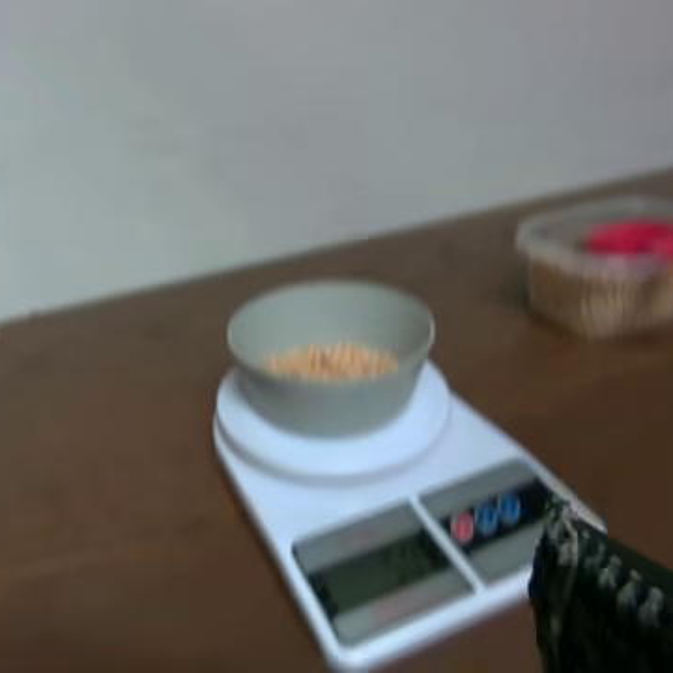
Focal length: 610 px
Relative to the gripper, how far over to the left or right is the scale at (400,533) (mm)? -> Right by 72 mm
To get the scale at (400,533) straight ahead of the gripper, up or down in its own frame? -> Down
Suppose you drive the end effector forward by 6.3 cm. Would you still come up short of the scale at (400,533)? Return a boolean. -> True
